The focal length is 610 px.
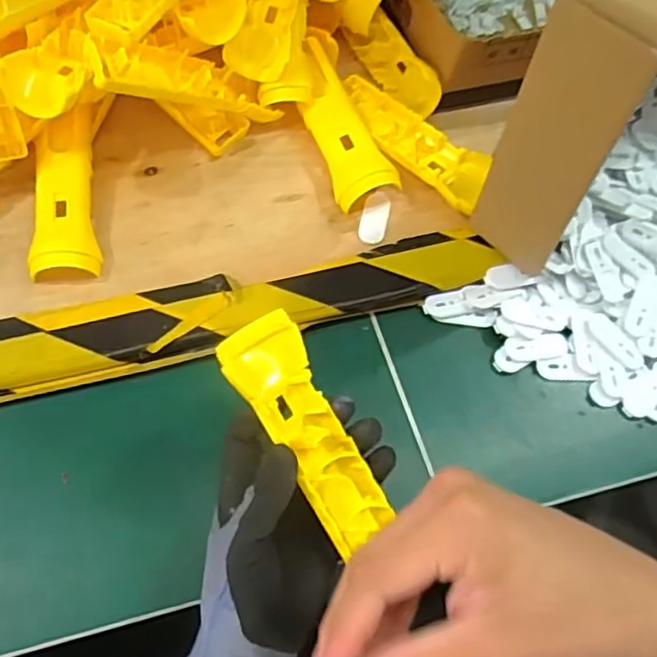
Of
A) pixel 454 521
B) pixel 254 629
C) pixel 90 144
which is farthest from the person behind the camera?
pixel 90 144

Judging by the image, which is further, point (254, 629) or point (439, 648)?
point (254, 629)

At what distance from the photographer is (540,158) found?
0.393m

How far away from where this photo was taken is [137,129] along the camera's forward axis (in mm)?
497

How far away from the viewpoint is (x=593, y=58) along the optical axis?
1.088ft

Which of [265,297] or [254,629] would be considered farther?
[265,297]

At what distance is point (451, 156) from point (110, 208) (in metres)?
0.276

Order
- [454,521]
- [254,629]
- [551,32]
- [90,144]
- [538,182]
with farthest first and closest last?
[90,144] > [538,182] > [551,32] > [254,629] > [454,521]

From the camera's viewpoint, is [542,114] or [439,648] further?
[542,114]

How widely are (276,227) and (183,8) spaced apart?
0.186 meters

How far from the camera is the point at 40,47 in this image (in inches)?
15.92

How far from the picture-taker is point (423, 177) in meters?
0.491

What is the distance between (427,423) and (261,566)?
16.6 cm

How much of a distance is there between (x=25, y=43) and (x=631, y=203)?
0.453 meters

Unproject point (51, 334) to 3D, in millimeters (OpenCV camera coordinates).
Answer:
(-195, 4, 406)

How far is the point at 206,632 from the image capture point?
0.324 metres

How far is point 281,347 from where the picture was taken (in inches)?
13.67

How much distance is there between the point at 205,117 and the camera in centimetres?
48.7

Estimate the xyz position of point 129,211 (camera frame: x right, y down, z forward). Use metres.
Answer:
(-0.157, -0.092, 0.461)

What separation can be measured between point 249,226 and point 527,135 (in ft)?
0.668

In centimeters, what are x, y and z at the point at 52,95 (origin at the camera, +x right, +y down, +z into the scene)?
(-19.3, -16.3, 40.7)

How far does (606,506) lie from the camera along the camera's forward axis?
1183 millimetres

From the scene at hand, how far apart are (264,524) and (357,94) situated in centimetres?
37.2
